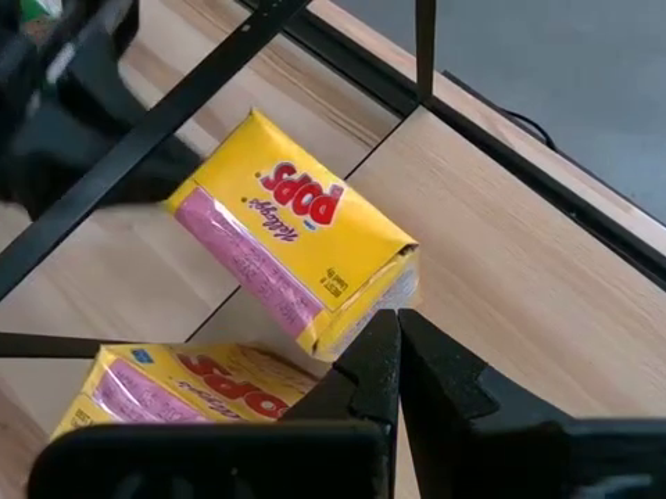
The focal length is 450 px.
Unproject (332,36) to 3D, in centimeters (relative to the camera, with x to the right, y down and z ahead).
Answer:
(0.0, -15.3, 32.4)

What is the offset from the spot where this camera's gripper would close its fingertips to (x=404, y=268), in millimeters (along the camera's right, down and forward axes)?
(4, -14, 18)

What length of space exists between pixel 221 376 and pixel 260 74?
25.5 centimetres

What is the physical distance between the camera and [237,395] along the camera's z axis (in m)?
0.153

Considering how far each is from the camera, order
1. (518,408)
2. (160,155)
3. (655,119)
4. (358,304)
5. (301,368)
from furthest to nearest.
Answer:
(655,119) → (301,368) → (160,155) → (358,304) → (518,408)

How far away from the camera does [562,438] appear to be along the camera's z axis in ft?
0.115

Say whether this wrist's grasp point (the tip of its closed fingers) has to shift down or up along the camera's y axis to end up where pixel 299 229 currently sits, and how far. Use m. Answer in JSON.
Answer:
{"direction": "up", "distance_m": 0.025}

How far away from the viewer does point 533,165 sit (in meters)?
0.267

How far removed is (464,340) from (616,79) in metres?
1.227

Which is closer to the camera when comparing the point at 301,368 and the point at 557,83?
the point at 301,368

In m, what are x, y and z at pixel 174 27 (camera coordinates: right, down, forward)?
(-0.128, -0.180, 0.371)

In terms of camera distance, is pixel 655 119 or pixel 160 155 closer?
pixel 160 155

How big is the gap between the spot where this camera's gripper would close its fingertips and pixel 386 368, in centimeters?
3.6

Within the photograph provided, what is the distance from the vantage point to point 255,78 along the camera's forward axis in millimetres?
344

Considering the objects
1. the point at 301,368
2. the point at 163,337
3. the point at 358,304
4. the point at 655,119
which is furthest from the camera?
the point at 655,119

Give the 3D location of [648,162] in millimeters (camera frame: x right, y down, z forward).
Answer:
(777, -213, 1062)

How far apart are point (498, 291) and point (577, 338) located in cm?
4.4

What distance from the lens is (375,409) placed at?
0.198ft

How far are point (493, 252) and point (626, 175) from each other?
3.488 feet

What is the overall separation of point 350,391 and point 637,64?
1418 mm

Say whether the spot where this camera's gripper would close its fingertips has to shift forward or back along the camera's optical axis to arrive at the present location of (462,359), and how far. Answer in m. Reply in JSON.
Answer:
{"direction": "back", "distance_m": 0.033}

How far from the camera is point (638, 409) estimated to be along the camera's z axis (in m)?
0.202

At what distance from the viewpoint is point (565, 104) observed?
1.139 m

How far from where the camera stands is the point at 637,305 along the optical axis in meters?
0.213

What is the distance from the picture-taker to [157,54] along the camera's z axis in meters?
0.367

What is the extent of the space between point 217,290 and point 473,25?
124.4cm
